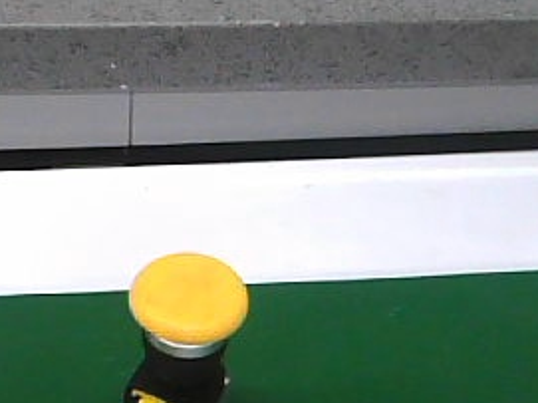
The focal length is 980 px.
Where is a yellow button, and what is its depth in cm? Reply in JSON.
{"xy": [187, 296], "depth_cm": 31.2}
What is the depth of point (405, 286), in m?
0.421
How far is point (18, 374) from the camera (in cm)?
37.9
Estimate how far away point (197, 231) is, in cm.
54.5
